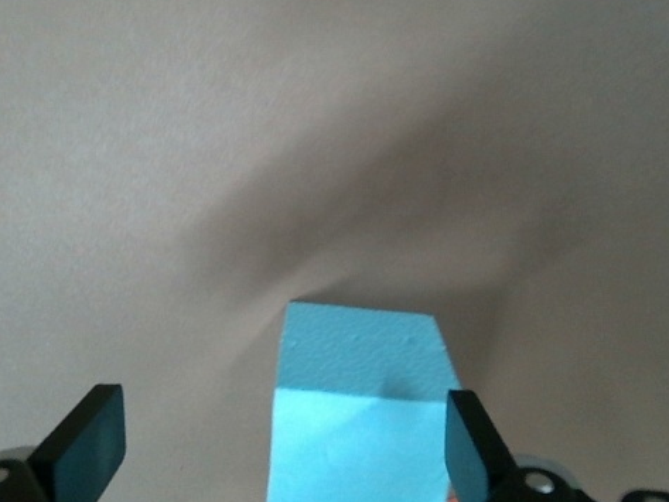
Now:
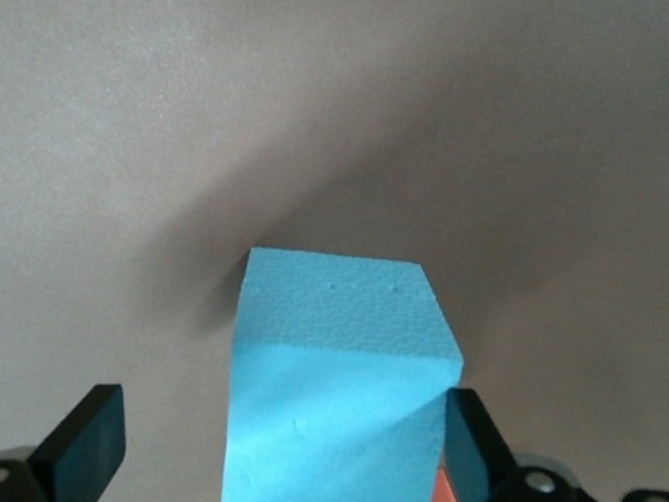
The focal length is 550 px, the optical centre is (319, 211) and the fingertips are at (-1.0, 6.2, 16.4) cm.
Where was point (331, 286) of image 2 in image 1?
[356, 338]
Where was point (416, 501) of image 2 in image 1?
out of view
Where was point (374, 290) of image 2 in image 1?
[392, 341]
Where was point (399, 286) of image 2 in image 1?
[413, 337]
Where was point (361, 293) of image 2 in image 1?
[381, 344]
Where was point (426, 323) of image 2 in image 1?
[436, 371]
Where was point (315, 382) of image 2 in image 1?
[343, 422]
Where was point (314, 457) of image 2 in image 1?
[343, 485]
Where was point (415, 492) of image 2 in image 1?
out of view
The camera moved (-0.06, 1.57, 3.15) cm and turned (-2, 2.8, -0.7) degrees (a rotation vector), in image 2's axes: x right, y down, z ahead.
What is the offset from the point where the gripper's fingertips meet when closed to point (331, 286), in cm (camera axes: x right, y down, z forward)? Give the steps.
Match in image 1: (356, 338)
Lens distortion: small
With the camera's turn undone = (356, 338) rotated by (2, -2.8, 0.7) degrees = (327, 318)
Shift in y = 318 − 286 = 32 px
Pixels from centre = 318 − 211 = 107 px
Depth = (focal length × move down − pixels from centre × move ahead) / shift = (550 × 1.57 − 107 × 3.15) / 32 = (863.5 − 337.05) / 32 = 526.45 / 32 = 16.5 cm
Right of the camera = (x − centre x) × depth / focal length = (331 − 319) × 16.5 / 550 = 0.4 cm
Down from the camera = (y − centre y) × depth / focal length = (286 − 211) × 16.5 / 550 = 2.2 cm
Offset = (right, down, depth) − fingertips = (0.4, 2.2, 16.5) − (-1.0, 6.2, 16.4) = (1.4, -4.0, 0.1) cm
Would the fingertips close on that exact spot? no
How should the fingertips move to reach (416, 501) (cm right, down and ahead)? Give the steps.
Match in image 1: out of view, so can't triangulate
Estimated depth ≈ 15.3 cm
Right of the camera = (x − centre x) × depth / focal length = (416 − 319) × 15.3 / 550 = 2.7 cm
Down from the camera = (y − centre y) × depth / focal length = (501 − 211) × 15.3 / 550 = 8.1 cm
Offset = (right, down, depth) − fingertips = (2.7, 8.1, 15.3) − (-1.0, 6.2, 16.4) = (3.7, 1.9, -1.1) cm
Would the fingertips close on that exact spot? no
